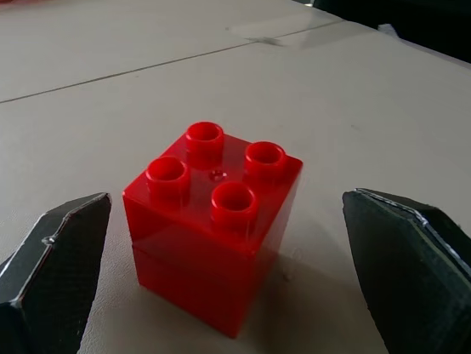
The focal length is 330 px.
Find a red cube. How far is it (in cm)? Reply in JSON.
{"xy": [207, 206], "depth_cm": 7.8}
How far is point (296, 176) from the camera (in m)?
0.09
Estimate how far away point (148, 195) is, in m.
0.08
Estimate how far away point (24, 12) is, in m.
0.29
